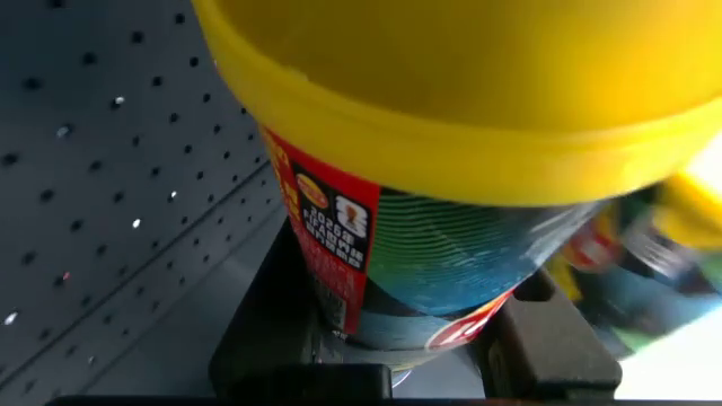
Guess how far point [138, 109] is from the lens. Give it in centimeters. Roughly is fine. Approximately 20 centimeters.
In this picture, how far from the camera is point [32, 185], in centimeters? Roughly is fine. Approximately 17 centimeters.
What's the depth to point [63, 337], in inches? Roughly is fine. Approximately 9 inches.
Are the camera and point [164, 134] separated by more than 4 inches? Yes.
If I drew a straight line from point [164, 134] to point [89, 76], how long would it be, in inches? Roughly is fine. Approximately 2 inches.
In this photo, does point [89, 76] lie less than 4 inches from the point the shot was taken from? No.
